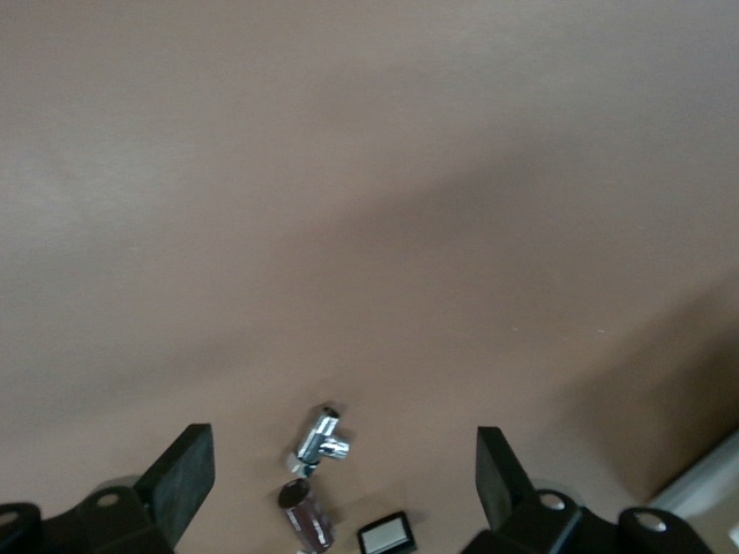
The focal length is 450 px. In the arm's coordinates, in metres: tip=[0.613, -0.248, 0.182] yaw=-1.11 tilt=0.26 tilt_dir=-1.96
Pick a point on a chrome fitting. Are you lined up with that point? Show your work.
Chrome fitting: pixel (321, 436)
Where the gripper would land: (315, 296)
Error right in the image ≈ -0.002 m
Error up in the image ≈ -0.115 m
Image right, in the arm's axes = (cos(yaw), sin(yaw)) = (cos(-1.11), sin(-1.11)) = (0.445, -0.896)
Image up, in the arm's axes = (-sin(yaw), cos(yaw)) = (0.896, 0.445)
Move = error right × image right + error up × image up = -0.002 × (0.445, -0.896) + (-0.115) × (0.896, 0.445) = (-0.104, -0.049) m
Goal = tip + move = (0.613, -0.248) + (-0.104, -0.049) = (0.509, -0.297) m
Distance to move = √((-0.104)² + (-0.049)²) = 0.115 m
Lined up (within 0.02 m)? 0.115 ≥ 0.02, so no
